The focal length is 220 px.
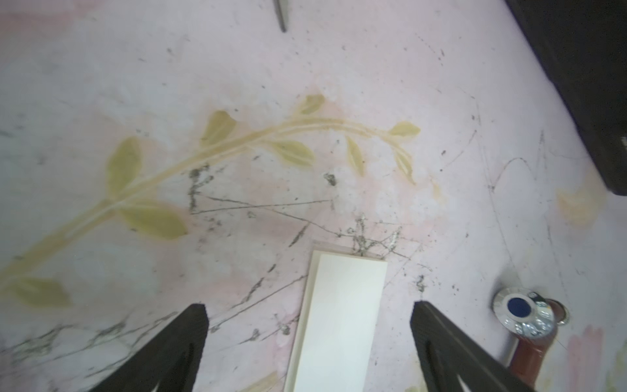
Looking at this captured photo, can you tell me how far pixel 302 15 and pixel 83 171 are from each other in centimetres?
13.8

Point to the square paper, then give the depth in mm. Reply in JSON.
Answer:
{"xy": [339, 322], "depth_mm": 148}

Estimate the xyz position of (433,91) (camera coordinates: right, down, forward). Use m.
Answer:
(0.099, -0.074, 0.174)

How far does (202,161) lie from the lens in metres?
0.116

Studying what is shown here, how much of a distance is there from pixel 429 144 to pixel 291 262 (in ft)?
0.446

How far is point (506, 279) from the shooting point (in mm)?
216

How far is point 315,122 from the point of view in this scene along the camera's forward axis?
0.454 feet

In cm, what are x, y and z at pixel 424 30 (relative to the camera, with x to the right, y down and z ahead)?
(8.8, -11.5, 16.9)

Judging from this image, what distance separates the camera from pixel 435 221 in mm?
179

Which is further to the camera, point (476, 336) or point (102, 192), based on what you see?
point (476, 336)

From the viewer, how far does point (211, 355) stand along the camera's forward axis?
0.120 m

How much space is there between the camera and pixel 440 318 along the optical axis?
81mm

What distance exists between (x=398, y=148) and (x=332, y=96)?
0.203 feet

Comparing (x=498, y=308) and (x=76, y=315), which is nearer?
(x=76, y=315)

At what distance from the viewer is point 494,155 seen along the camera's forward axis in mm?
204

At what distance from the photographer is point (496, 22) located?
20.0cm

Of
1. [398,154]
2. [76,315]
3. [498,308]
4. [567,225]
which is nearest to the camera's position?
[76,315]

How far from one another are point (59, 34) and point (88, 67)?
0.048 ft
